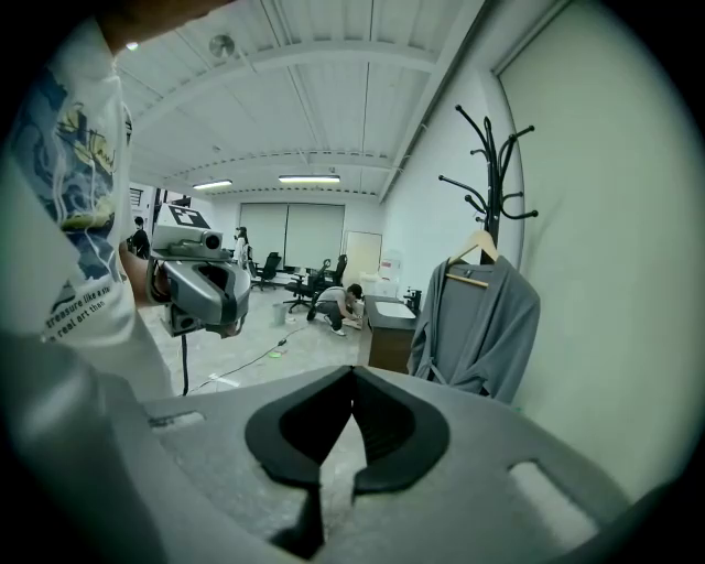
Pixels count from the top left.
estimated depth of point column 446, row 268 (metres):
0.6
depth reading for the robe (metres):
0.4
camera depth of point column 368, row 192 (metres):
3.8
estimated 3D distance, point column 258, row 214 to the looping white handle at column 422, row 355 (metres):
Not in frame
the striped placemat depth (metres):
Can't see any striped placemat
